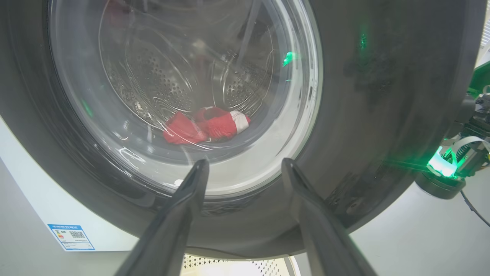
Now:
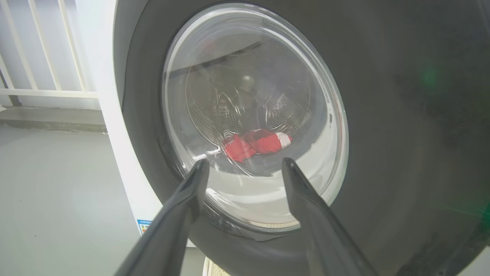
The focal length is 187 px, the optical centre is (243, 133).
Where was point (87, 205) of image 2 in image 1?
out of view
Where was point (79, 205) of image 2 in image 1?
out of view
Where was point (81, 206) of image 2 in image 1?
out of view
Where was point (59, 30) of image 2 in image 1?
out of view
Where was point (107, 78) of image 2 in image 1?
out of view
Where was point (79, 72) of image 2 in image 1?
out of view
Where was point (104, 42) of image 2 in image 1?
out of view
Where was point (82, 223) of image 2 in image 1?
out of view
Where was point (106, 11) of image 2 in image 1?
out of view
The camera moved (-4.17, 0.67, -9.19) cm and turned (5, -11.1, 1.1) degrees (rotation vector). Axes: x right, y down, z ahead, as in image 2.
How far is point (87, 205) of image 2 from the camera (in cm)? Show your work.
Same point in image 1: out of view, so can't triangulate
Depth by eye ≈ 68.5 cm
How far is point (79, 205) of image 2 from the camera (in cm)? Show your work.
Same point in image 1: out of view, so can't triangulate
Depth by eye ≈ 68.4 cm
